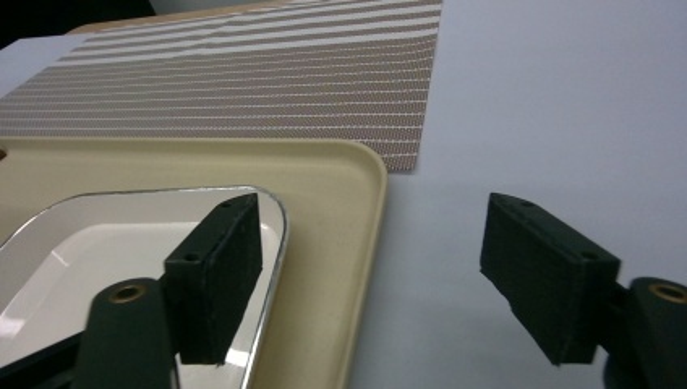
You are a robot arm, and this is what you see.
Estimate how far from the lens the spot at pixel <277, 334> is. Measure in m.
0.134m.

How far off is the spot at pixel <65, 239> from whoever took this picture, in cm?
19.7cm.

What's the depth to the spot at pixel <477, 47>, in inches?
9.9in.

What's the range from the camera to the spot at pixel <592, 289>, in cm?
6.8cm.

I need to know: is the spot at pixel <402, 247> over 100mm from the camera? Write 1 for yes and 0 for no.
1

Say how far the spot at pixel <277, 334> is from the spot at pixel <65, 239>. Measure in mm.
149mm.

